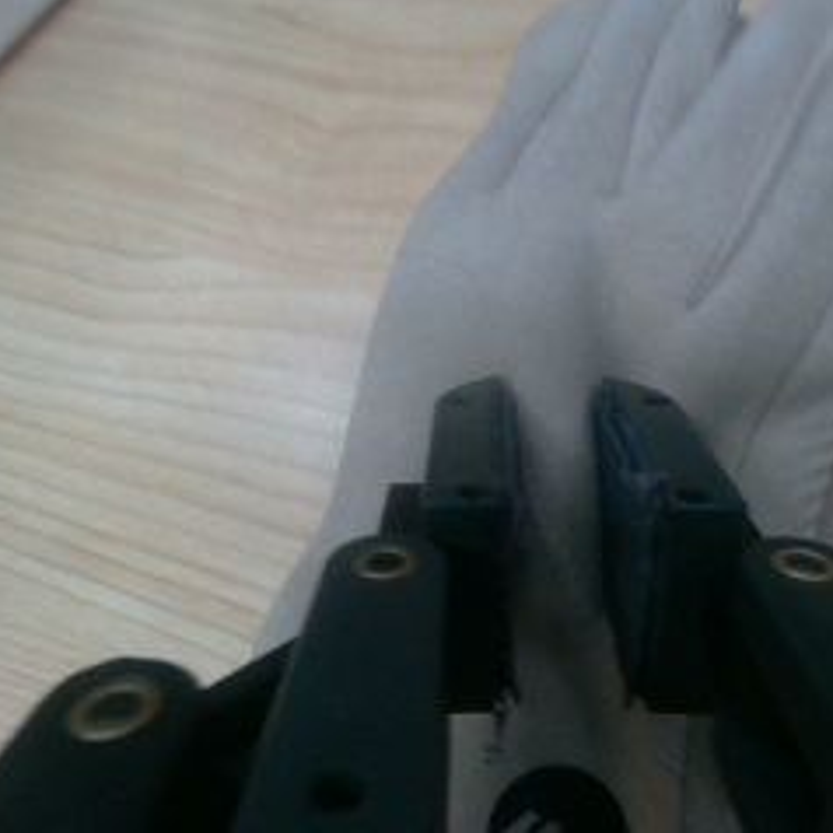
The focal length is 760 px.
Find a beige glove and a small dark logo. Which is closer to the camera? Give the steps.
Beige glove: at (663, 239), depth ≈ 11.5 cm
Small dark logo: at (554, 799), depth ≈ 7.1 cm
Comparison: 7.1 < 11.5
Closer to the camera: small dark logo
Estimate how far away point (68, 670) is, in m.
0.136
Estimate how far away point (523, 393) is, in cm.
10.4
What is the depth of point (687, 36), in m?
0.140
